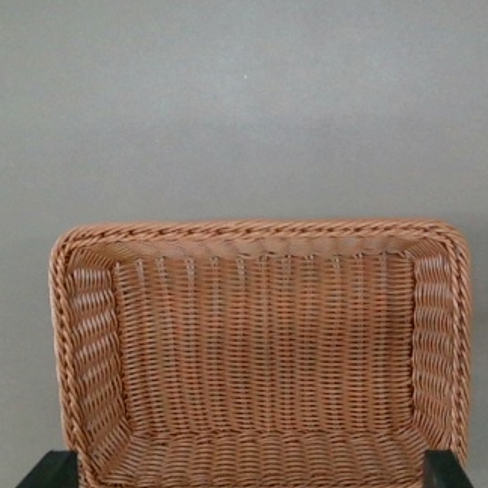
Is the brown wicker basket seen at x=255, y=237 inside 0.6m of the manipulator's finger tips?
Yes
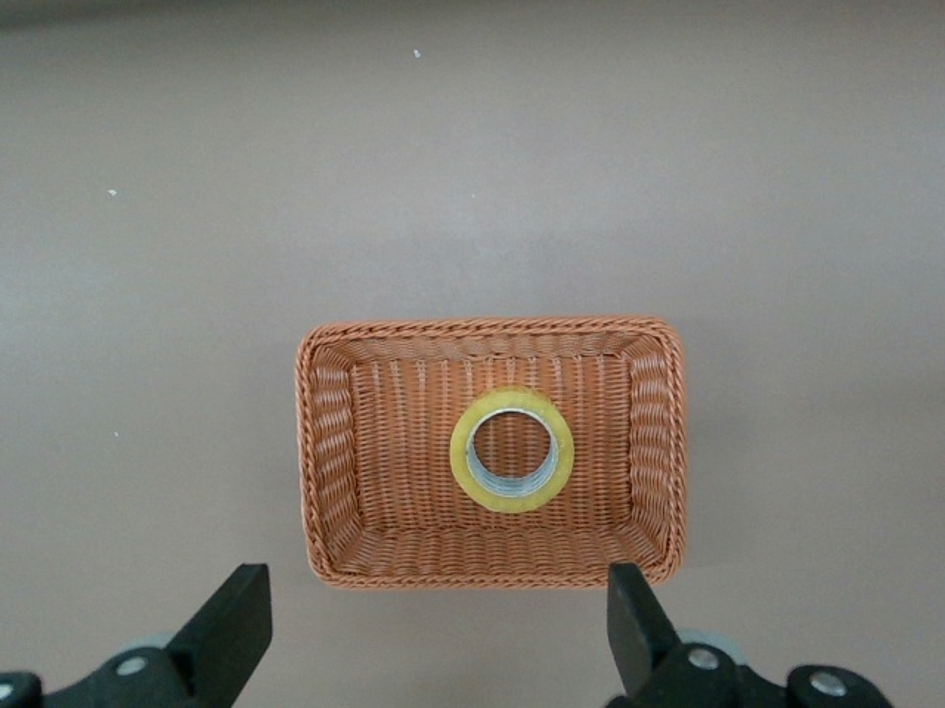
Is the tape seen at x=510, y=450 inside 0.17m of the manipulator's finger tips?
No
